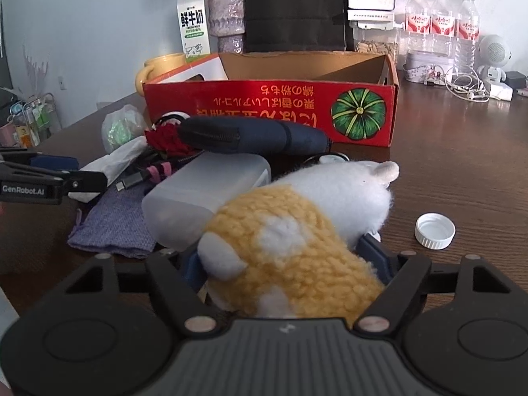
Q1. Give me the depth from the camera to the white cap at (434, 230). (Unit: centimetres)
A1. Approximately 18.9 cm.

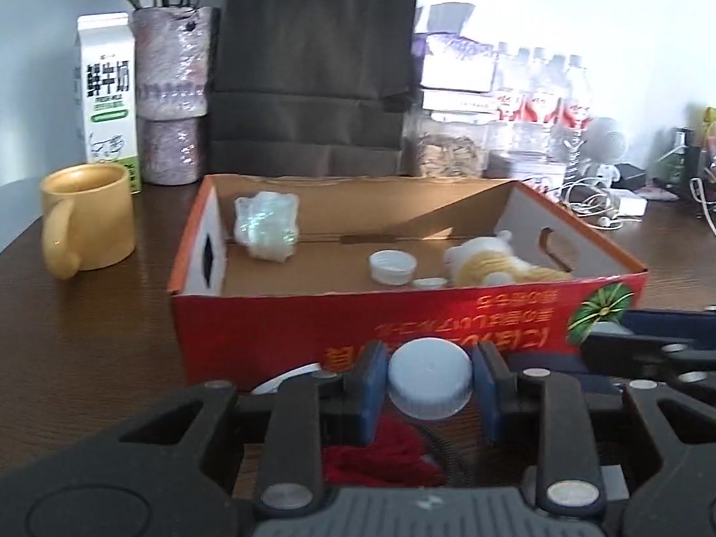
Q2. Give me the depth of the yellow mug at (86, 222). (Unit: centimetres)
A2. Approximately 35.1 cm.

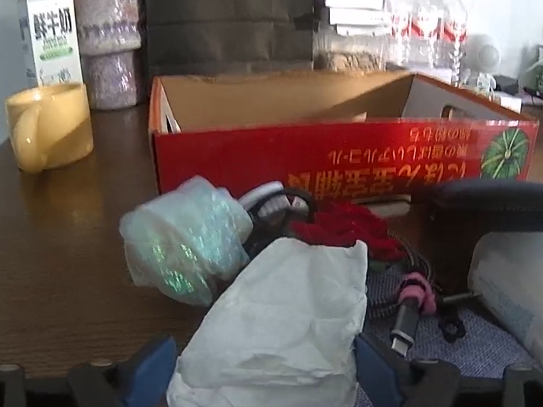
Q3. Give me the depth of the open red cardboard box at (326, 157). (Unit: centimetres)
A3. Approximately 29.2 cm.

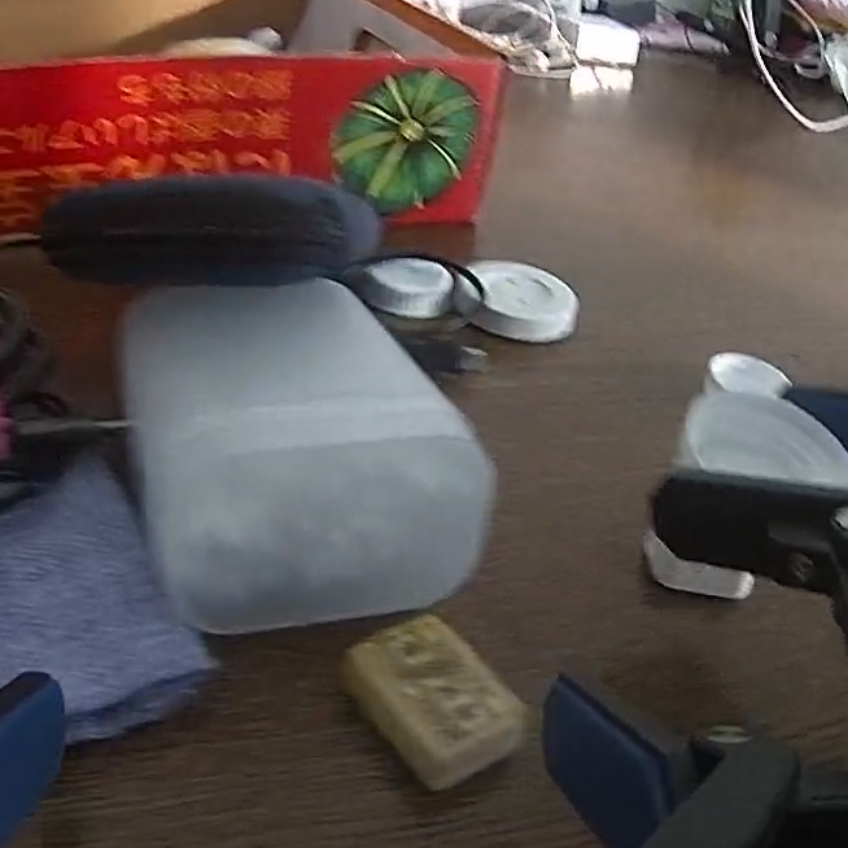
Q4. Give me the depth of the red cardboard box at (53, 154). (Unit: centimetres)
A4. Approximately 31.3 cm.

